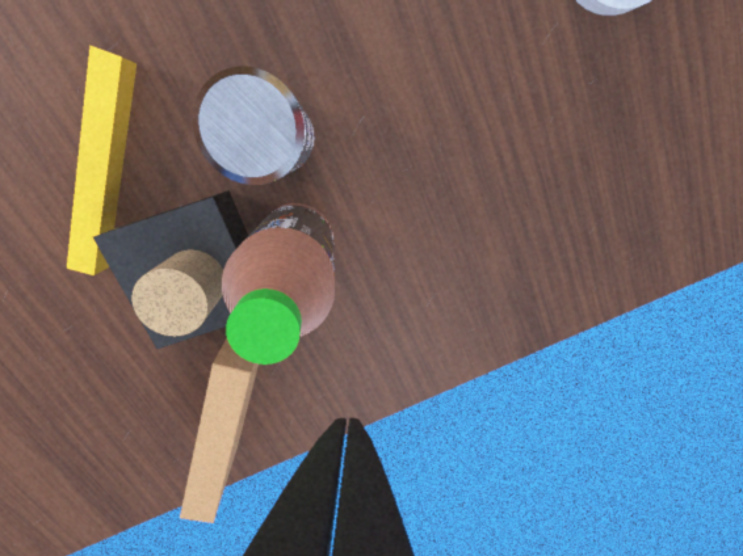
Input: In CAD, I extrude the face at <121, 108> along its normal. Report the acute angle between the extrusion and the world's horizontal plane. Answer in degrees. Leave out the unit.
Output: 1
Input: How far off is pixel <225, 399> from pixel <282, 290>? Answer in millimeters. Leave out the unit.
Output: 140
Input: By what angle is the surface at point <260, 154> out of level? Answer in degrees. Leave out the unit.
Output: 0
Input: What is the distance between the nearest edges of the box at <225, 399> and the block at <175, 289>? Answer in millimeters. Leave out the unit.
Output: 7
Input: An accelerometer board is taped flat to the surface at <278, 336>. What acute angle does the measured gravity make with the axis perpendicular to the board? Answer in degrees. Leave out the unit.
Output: 0
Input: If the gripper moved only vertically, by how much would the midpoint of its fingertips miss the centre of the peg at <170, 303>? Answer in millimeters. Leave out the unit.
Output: 105
